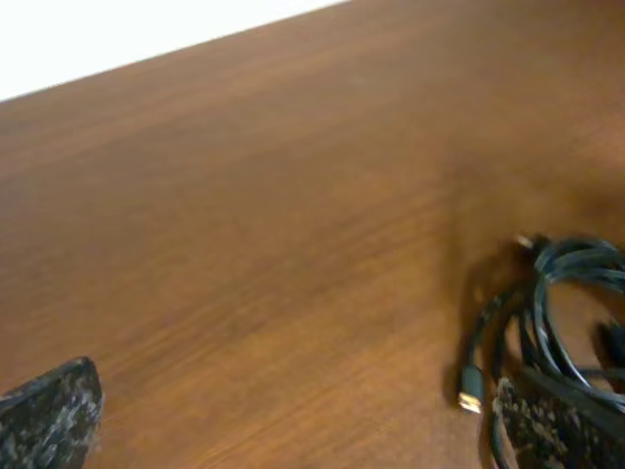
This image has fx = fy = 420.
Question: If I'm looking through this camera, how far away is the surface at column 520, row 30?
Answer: The surface at column 520, row 30 sits about 21.9 in away.

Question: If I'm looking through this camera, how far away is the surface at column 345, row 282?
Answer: The surface at column 345, row 282 sits about 12.5 in away.

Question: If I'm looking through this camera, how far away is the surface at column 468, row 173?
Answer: The surface at column 468, row 173 sits about 15.2 in away.

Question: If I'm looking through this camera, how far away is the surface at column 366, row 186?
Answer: The surface at column 366, row 186 sits about 15.0 in away.

